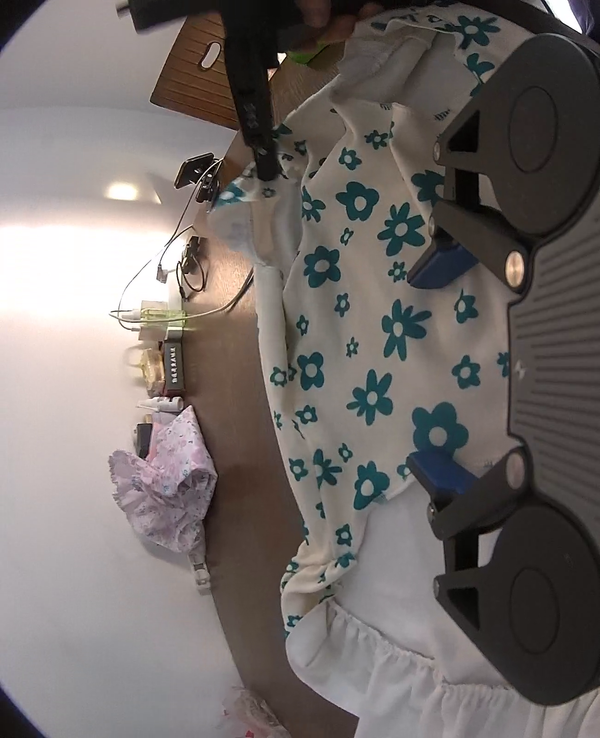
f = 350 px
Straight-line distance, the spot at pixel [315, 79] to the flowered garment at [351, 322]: twenty-seven centimetres.
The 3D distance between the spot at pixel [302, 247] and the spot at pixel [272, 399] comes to eleven centimetres.
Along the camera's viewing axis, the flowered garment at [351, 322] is twenty-one centimetres out.
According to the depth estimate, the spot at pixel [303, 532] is twenty-six centimetres from the camera.
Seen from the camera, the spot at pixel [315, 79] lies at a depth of twenty-five centimetres.
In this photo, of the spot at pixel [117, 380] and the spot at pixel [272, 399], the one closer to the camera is the spot at pixel [272, 399].
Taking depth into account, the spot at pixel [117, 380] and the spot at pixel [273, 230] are fifty-seven centimetres apart.
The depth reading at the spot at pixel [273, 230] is twenty-five centimetres.
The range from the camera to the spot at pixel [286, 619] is twenty centimetres.
